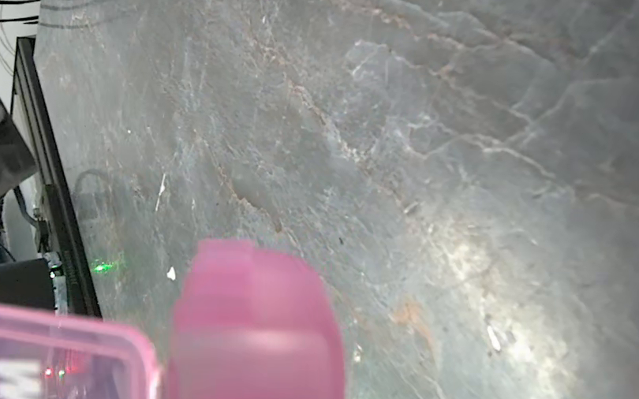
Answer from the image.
* **camera depth of the spot at pixel (566, 8):** 123 mm.
* **viewer distance to the spot at pixel (332, 337):** 67 mm.
* **farther item, the spot at pixel (596, 367) vs the spot at pixel (252, 110):** The spot at pixel (252, 110).
* **proximity winner the spot at pixel (201, 210) vs the spot at pixel (588, 72):** The spot at pixel (588, 72).
* **the spot at pixel (88, 136) to the spot at pixel (332, 337) dist:** 390 mm.
* **spatial distance the spot at pixel (252, 110) to the spot at pixel (566, 8):** 128 mm.
